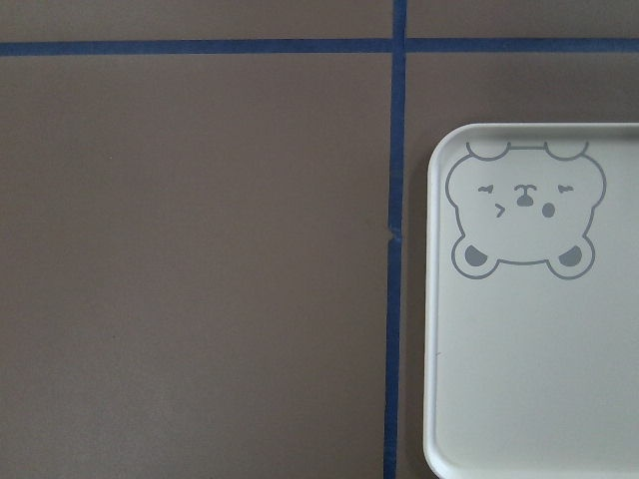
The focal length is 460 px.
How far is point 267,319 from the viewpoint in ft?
1.163

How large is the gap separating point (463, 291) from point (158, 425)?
0.258m

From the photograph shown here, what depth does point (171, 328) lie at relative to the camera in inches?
14.13

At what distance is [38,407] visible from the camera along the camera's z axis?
14.54 inches

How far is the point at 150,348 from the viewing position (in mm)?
361

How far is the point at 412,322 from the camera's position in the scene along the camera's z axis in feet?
1.143

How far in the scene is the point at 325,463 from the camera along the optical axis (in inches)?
14.18

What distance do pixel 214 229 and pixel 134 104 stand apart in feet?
0.361

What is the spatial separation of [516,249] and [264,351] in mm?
203

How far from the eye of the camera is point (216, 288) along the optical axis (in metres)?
0.355

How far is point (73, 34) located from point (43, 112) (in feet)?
0.205

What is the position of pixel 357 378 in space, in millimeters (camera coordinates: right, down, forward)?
(29, 104, 354)

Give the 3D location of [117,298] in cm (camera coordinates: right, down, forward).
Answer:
(-15.7, 4.4, 35.9)

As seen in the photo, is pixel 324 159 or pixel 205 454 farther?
pixel 205 454

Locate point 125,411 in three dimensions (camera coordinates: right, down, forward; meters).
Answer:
(-0.153, 0.134, 0.366)

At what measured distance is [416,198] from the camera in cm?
34.1

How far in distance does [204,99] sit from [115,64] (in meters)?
0.072

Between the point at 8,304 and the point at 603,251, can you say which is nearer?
the point at 603,251

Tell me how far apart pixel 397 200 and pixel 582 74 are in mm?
157

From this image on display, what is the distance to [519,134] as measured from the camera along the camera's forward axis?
331 mm
